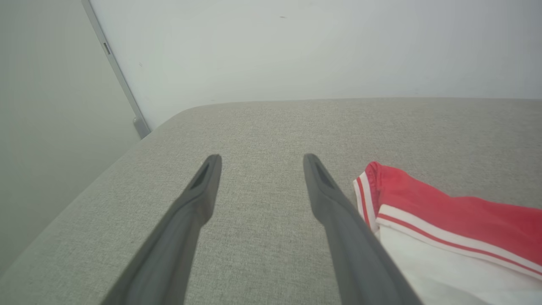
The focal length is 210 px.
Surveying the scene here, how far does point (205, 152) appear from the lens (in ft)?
1.086

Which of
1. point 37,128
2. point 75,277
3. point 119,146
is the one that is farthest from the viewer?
point 119,146

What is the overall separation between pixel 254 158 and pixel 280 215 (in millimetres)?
105

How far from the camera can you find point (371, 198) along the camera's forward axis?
19.7 centimetres

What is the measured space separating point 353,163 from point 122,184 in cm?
33.2

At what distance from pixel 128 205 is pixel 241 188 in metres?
0.150

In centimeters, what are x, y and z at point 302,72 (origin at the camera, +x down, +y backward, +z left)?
(-22.4, -62.4, -9.8)

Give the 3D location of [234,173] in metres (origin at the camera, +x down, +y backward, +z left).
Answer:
(0.035, -0.279, 0.047)

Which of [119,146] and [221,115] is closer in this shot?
[221,115]

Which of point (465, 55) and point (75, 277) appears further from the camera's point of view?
point (465, 55)

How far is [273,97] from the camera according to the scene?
0.691 metres

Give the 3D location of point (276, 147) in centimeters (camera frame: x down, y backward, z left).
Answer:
(0.1, -31.3, -1.1)

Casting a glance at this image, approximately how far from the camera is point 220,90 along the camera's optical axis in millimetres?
722

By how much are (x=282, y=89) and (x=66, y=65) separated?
0.649 m

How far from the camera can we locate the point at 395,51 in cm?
54.1

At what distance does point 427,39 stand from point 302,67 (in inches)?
12.86

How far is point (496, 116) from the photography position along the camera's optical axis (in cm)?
31.2

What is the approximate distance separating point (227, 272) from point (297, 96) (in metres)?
0.573

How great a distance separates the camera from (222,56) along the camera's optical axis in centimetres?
65.1

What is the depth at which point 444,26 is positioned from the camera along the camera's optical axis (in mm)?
485

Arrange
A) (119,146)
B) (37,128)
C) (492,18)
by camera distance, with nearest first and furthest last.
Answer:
(492,18), (37,128), (119,146)

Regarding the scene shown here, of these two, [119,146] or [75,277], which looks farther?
[119,146]

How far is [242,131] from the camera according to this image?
0.368 meters
